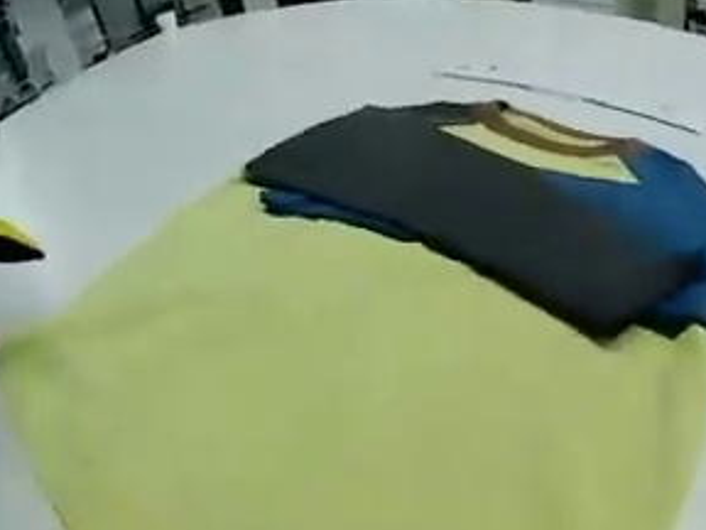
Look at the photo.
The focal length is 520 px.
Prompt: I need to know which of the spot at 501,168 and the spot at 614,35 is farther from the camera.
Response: the spot at 614,35

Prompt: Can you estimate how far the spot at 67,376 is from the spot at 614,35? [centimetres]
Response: about 79.8 centimetres

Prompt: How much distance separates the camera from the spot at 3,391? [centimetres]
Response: about 27.5 centimetres

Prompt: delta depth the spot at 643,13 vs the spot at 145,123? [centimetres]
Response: about 150.6 centimetres

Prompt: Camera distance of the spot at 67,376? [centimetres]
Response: about 26.5 centimetres

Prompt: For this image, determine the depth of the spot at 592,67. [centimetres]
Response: about 53.5 centimetres

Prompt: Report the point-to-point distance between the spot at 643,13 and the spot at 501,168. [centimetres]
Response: about 261.7 centimetres

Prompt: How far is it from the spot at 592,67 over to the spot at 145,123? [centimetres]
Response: about 55.4 centimetres

